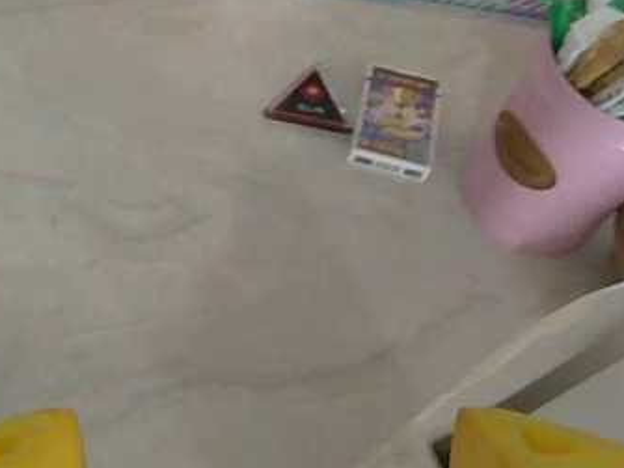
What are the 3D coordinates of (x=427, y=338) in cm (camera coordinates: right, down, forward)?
(7.5, 6.7, 49.4)

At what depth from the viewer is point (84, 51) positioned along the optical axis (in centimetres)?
55.9

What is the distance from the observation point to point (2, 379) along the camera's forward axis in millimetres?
435

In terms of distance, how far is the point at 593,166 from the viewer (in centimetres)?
44.0

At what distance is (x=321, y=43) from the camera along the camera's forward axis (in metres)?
0.60

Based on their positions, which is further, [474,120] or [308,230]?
[474,120]

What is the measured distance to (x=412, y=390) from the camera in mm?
476

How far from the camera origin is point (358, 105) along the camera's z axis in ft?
1.89

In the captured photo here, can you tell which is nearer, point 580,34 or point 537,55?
point 580,34

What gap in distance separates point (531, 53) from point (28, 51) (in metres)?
0.42

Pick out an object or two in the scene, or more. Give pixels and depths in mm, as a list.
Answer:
- pink cup (552,159): 451 mm
- counter (105,207): 498 mm

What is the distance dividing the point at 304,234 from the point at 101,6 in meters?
0.26

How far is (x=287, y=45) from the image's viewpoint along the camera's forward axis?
0.59 metres

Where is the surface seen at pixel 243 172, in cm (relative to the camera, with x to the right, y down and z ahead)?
(-5.0, -4.5, 53.0)

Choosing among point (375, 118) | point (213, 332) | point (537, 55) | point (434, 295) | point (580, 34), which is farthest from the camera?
point (375, 118)

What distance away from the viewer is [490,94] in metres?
0.60

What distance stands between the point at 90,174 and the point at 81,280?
0.267ft

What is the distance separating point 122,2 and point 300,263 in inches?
10.78
